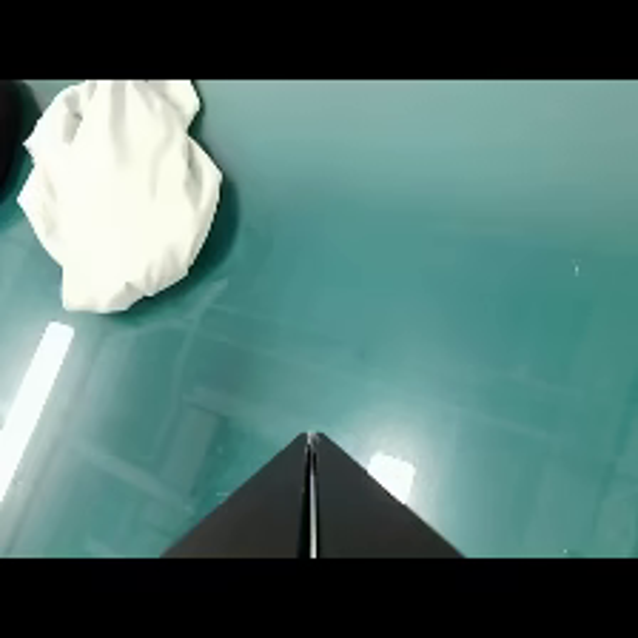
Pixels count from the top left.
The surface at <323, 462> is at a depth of 0.15m.
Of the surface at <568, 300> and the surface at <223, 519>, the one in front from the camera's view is the surface at <223, 519>.
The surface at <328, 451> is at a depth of 0.16m.
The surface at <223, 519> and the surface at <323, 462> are 0.04m apart.
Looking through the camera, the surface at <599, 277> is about 0.44m away.
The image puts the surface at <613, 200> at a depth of 0.45m.
